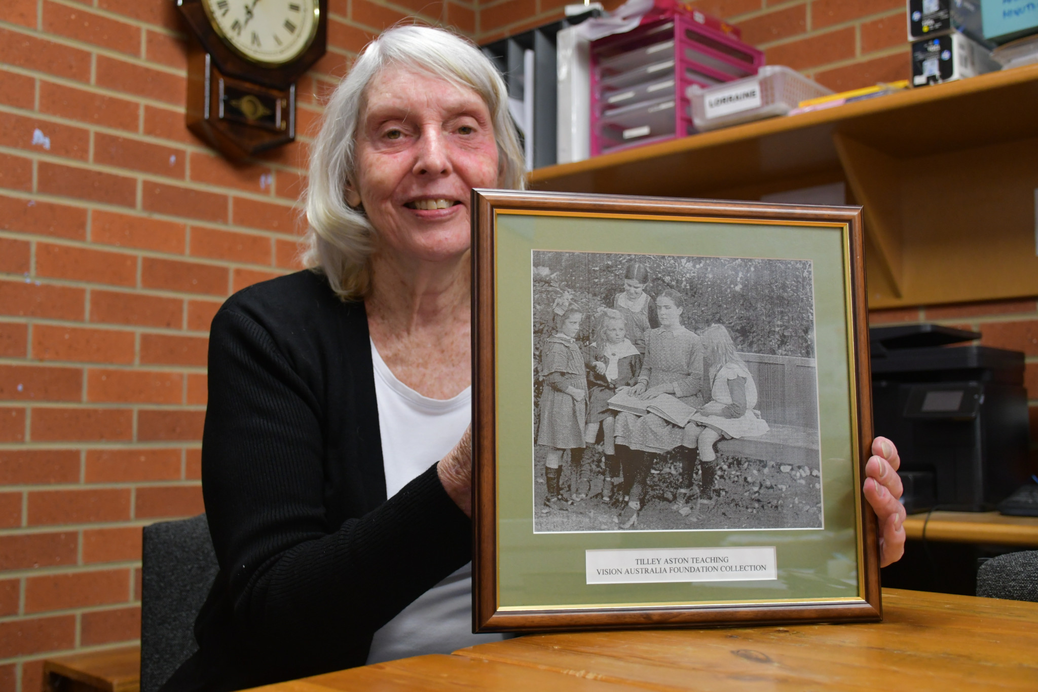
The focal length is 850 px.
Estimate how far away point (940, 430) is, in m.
1.57
